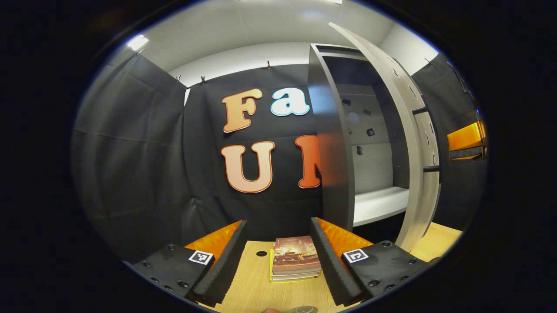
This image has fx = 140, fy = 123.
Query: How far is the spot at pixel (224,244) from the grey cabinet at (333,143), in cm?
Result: Around 37.9 cm
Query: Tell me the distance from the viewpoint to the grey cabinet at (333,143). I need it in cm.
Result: Around 38.0 cm
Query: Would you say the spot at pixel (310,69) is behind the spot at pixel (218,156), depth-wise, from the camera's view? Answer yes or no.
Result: No
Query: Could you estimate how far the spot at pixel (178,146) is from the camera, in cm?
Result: Around 71.2 cm
